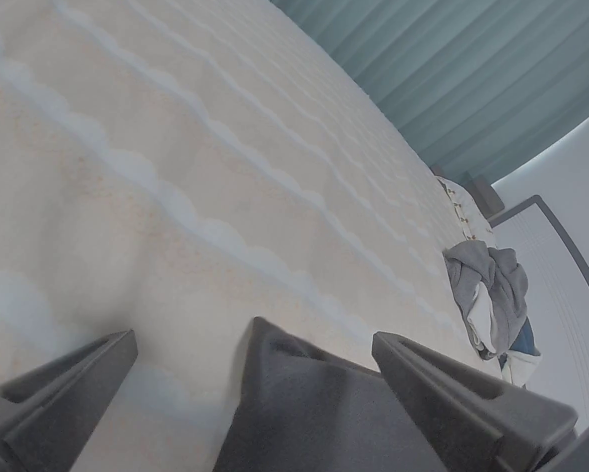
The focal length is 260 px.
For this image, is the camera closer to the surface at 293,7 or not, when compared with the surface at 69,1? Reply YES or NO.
NO.

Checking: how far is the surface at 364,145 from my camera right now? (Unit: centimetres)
Roughly 43.1 centimetres.

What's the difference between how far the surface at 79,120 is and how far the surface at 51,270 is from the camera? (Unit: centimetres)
Roughly 2.4 centimetres.

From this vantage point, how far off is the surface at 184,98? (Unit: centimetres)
Roughly 14.7 centimetres.

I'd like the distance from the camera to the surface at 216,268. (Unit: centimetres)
Roughly 11.4 centimetres.

